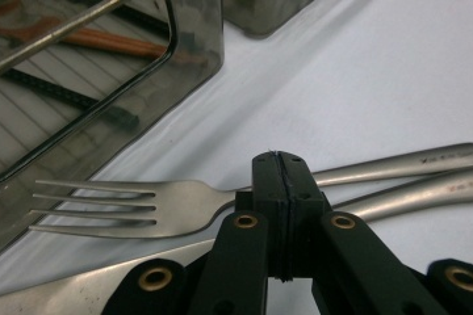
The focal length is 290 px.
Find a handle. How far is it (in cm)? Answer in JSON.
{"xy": [442, 159], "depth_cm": 13.5}
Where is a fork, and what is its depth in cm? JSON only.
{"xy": [185, 204], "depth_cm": 12.0}
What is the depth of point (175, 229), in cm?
11.5
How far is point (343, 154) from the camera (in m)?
0.14
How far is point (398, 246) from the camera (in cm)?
11.9
